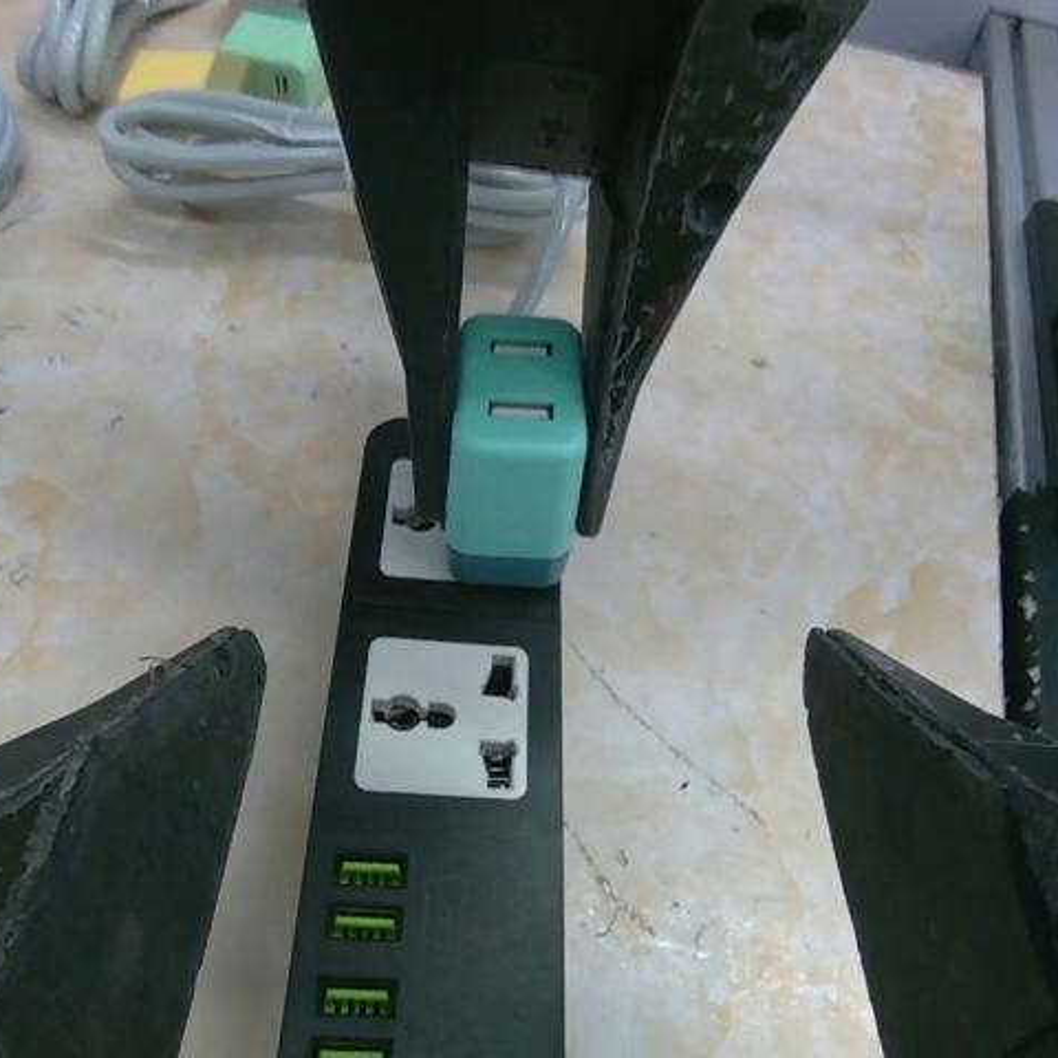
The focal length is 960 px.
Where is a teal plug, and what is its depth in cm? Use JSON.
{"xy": [516, 457], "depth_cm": 17.8}
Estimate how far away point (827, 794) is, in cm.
13.5
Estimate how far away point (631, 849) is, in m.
0.227
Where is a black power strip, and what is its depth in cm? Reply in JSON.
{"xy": [433, 893], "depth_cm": 17.2}
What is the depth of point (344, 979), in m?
0.162
